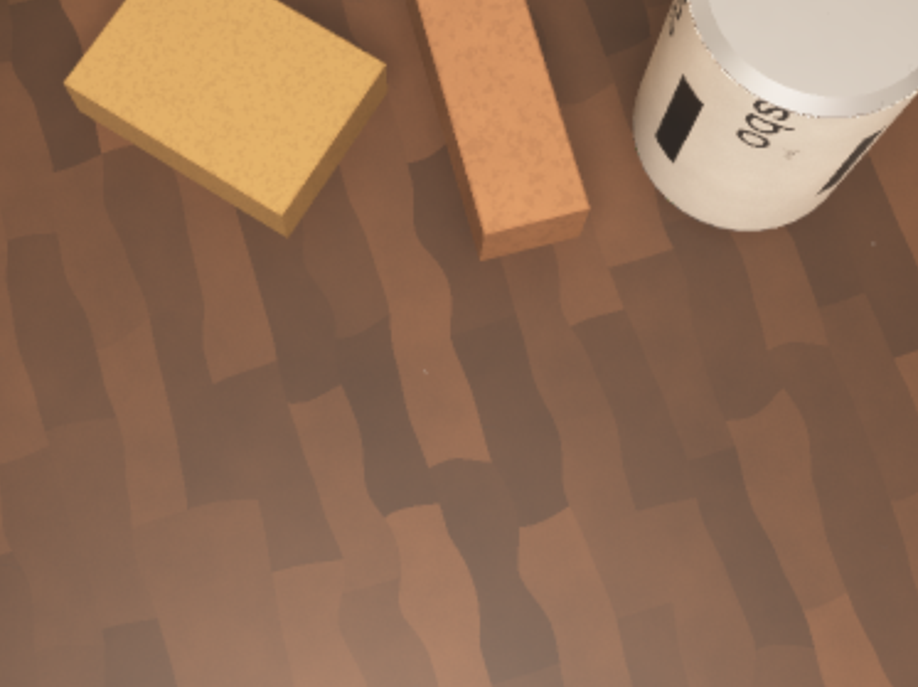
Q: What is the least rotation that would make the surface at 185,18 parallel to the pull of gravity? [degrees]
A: ~90°
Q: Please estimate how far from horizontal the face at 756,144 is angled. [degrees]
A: ~90°
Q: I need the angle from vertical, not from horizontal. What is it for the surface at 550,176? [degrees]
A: ~90°
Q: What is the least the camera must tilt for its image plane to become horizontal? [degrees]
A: ~13°
